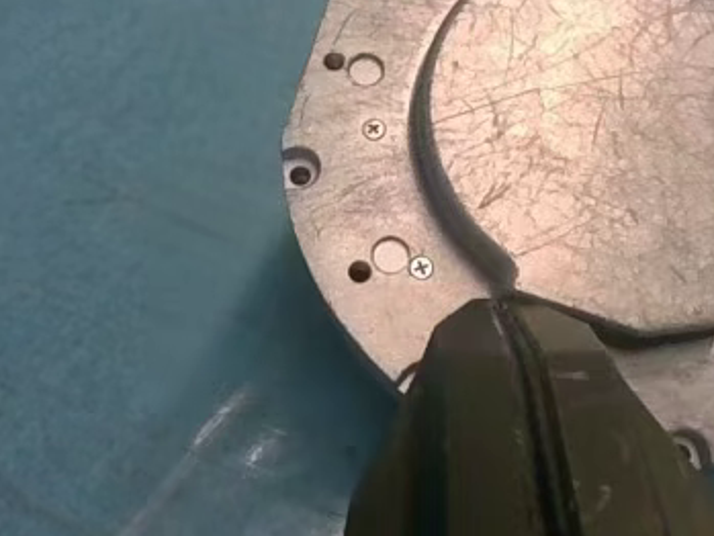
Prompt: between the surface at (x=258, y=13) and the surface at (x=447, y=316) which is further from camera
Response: The surface at (x=258, y=13)

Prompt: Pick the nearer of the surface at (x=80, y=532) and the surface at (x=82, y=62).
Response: The surface at (x=80, y=532)

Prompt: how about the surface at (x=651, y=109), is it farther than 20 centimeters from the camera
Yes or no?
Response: No

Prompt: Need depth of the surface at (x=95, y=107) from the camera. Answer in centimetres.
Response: 15.3 centimeters

